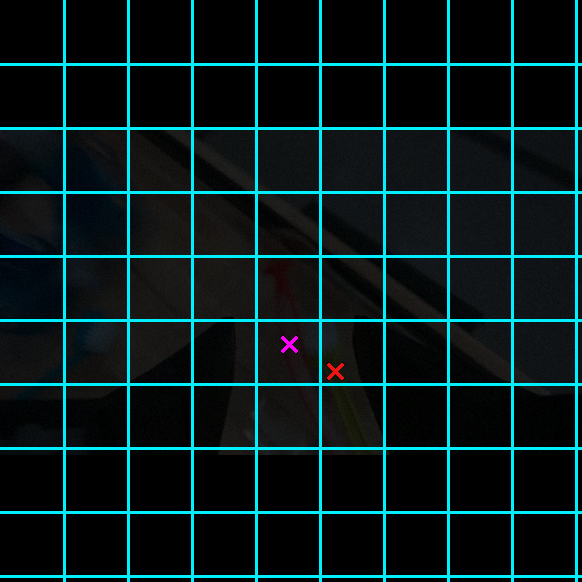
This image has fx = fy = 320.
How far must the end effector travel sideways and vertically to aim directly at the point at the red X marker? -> 0.047 meters to the right, 0.119 meters down
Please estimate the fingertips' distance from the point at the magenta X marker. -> ~0.164 meters
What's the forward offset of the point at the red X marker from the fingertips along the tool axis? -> ~0.137 meters
